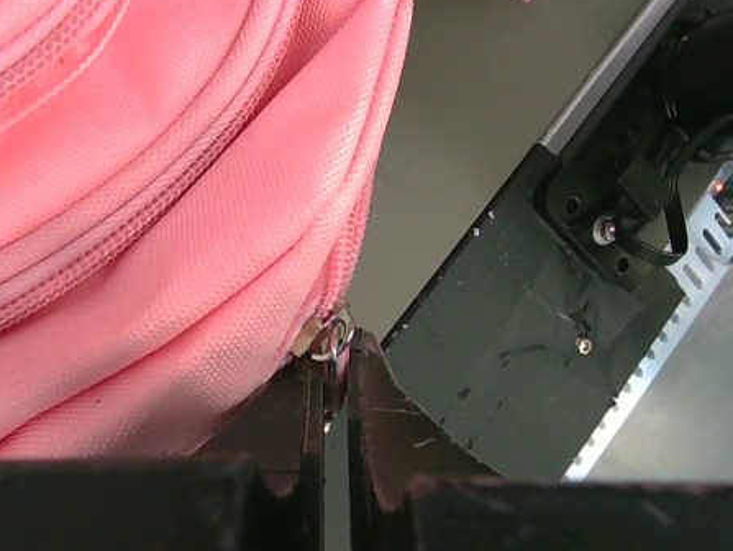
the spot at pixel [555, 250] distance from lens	29 centimeters
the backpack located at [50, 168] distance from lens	13 centimeters
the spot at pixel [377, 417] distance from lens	9 centimeters
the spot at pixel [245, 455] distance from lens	8 centimeters
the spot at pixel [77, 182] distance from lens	13 centimeters
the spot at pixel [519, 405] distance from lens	29 centimeters
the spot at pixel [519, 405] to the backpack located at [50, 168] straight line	22 centimeters
